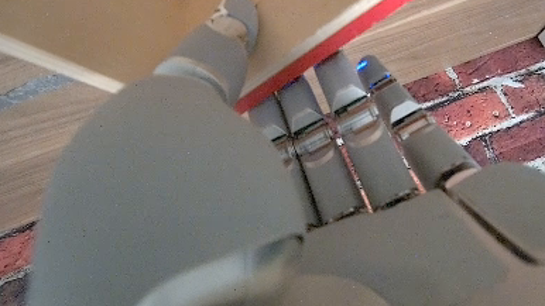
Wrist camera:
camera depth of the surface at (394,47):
0.393 meters
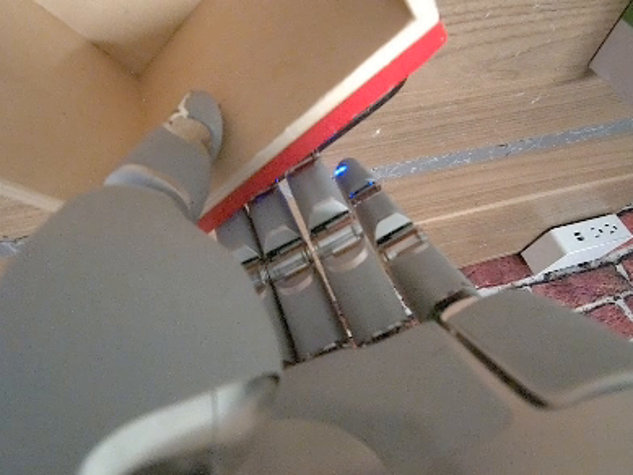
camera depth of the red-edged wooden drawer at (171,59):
0.164 meters
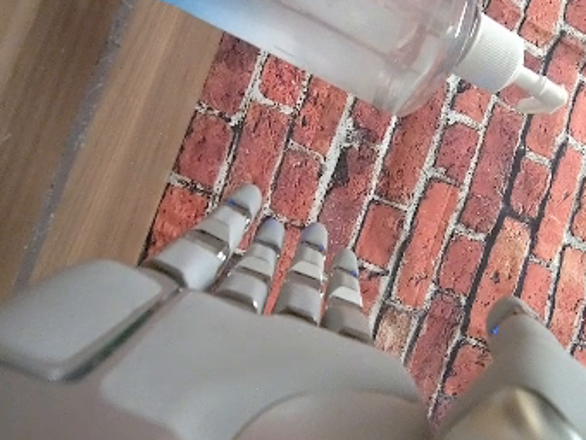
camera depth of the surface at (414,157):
0.557 meters
